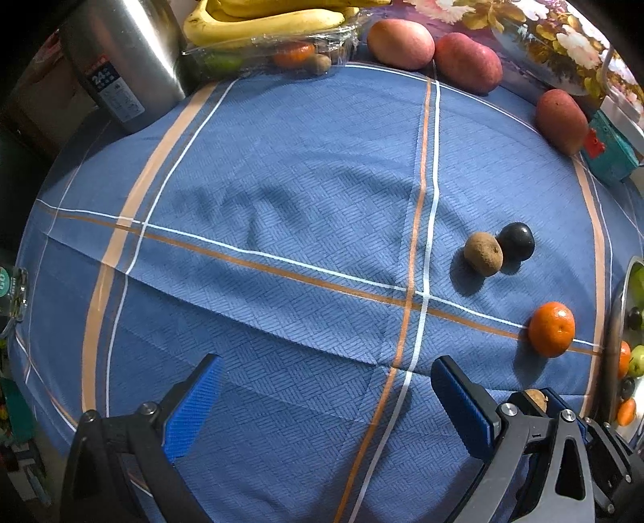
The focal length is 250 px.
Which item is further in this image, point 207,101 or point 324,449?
point 207,101

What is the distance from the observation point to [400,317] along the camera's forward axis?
13.1cm

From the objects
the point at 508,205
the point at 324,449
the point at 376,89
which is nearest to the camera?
the point at 324,449

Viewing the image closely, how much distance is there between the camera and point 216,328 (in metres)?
0.133

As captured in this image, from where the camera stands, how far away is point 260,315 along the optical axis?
0.133 meters

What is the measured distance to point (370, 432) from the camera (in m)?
0.118

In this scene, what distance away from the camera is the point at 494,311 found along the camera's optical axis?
13.0cm

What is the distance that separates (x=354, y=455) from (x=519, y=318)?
13.7 centimetres

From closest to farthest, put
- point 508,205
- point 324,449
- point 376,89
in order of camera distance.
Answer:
1. point 324,449
2. point 508,205
3. point 376,89

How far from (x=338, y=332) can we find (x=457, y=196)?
0.121 metres

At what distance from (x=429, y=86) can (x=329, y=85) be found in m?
0.102

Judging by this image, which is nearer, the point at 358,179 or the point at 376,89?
the point at 358,179

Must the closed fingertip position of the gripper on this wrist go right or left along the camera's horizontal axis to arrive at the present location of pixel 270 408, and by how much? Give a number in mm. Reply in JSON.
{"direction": "left", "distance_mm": 31}

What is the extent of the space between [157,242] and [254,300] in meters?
0.091

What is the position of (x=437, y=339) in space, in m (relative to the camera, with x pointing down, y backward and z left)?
(0.032, -0.128, -0.063)

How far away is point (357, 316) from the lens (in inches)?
5.20

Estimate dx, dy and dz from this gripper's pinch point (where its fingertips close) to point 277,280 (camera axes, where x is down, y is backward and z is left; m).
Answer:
(-0.036, -0.007, 0.027)

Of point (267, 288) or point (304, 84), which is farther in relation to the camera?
point (304, 84)

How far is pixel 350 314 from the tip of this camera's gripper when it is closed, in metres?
0.022

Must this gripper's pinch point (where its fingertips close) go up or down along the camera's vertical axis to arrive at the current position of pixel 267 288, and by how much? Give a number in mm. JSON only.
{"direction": "up", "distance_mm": 32}

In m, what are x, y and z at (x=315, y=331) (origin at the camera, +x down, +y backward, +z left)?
(0.026, -0.131, 0.006)

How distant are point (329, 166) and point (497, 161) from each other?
144 millimetres

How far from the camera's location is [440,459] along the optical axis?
11.2cm

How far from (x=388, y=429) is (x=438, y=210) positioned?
0.137 meters

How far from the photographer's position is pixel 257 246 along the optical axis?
14.3 cm

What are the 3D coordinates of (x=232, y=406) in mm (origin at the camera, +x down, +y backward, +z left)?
(71, -124, 54)

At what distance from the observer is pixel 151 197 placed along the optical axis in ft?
0.510
